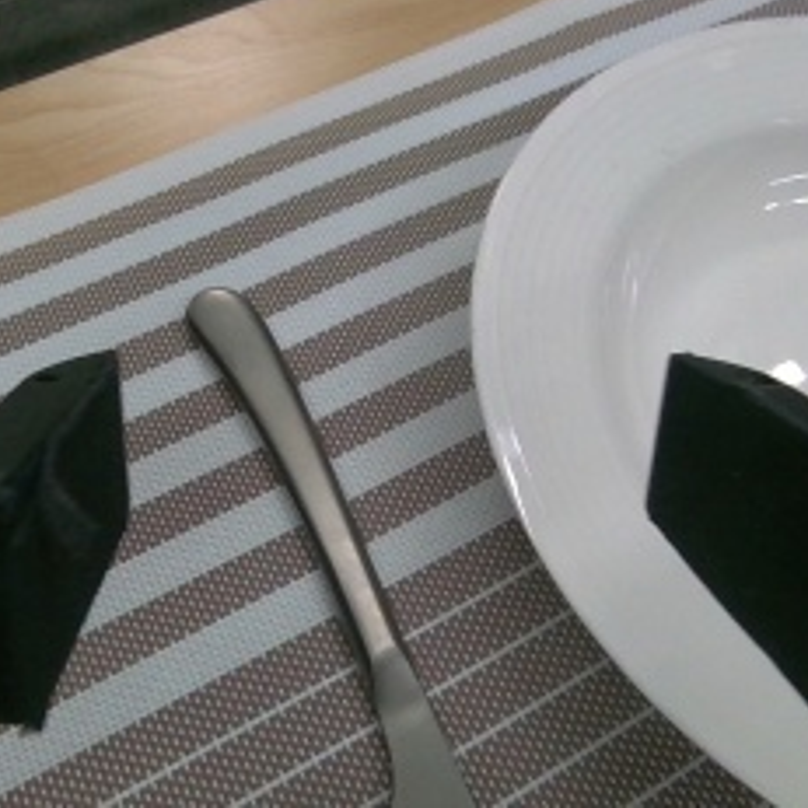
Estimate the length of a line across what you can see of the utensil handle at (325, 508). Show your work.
Actual size ≈ 10.4 cm
Edge pixels: (211, 292), (397, 645)
Size in pixels = √((397 − 211)² + (645 − 292)²) = 399 px
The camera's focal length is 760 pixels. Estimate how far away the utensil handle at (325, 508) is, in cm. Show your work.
Distance from the camera = focal length × actual size ÷ size in pixels = 760 × 10.4 ÷ 399 = 19.8 cm
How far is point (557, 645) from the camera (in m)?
0.171
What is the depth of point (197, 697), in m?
0.167
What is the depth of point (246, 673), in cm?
16.9
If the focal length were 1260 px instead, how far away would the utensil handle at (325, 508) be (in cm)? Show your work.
Distance from the camera = focal length × actual size ÷ size in pixels = 1260 × 10.4 ÷ 399 = 32.8 cm
